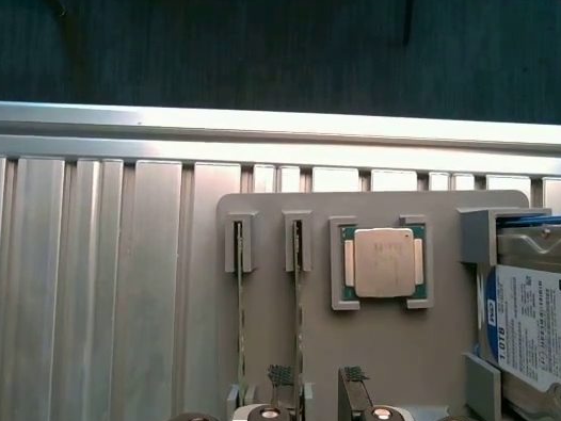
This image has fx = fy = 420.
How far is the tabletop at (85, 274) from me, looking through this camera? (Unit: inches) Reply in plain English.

The distance from the camera to the tabletop at (85, 274) is 11 inches.

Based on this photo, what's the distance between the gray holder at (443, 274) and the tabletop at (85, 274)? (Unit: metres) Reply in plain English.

Between the gray holder at (443, 274) and the tabletop at (85, 274), the distance is 0.24 metres.

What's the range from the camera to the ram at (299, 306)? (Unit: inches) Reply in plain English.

The camera sees the ram at (299, 306) at a depth of 10 inches.

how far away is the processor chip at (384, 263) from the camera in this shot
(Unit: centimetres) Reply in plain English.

The camera sees the processor chip at (384, 263) at a depth of 26 centimetres.

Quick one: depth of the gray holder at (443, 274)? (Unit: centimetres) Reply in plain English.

Relative to the camera, the gray holder at (443, 274) sits at a depth of 27 centimetres.

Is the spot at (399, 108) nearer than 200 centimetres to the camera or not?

yes

